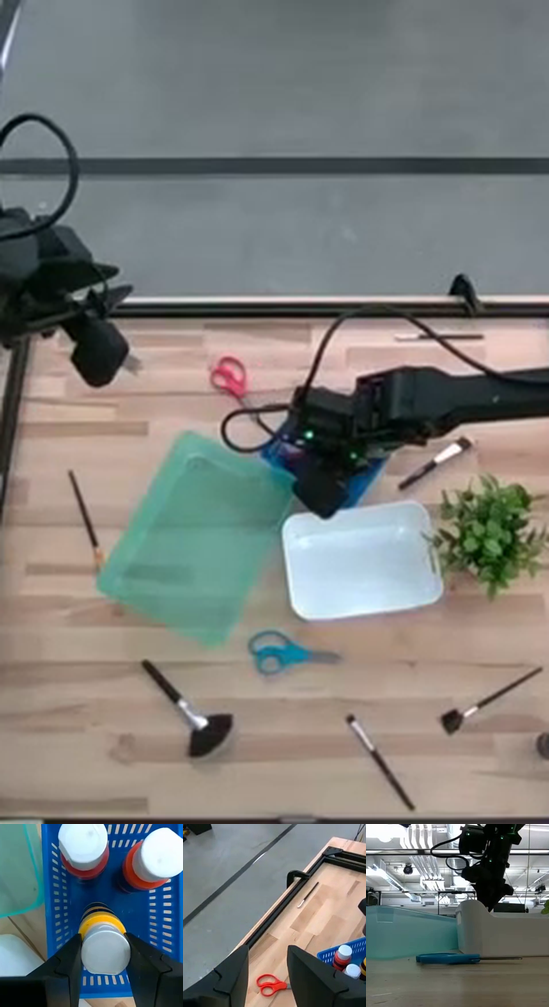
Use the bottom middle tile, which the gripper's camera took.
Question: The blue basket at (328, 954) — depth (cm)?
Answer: Approximately 48.2 cm

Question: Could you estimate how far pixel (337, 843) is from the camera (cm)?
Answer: Approximately 85.2 cm

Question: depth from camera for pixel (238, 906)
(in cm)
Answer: Approximately 183.7 cm

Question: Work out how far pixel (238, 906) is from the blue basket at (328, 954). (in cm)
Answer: Approximately 144.9 cm

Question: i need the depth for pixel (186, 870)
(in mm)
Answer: Approximately 2309 mm

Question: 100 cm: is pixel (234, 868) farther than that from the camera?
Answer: Yes

